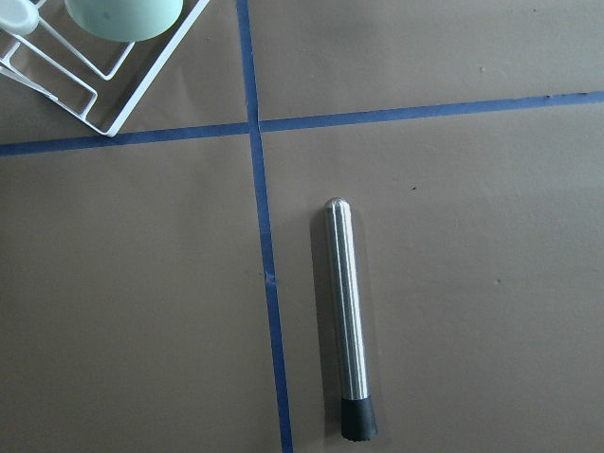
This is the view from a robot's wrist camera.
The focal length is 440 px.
**What's the camera's distance to the spot at <280, 147>? Use a full sentence.**
The estimated depth of the spot at <280, 147> from the camera is 389 mm.

**What distance is the spot at <513, 130> from the camera at? Use a full sentence.**
From the look of it, the spot at <513, 130> is 397 mm from the camera.

**Estimate the distance from the camera to the spot at <238, 134>. Use a full sentence.**
Measured from the camera, the spot at <238, 134> is 386 mm away.

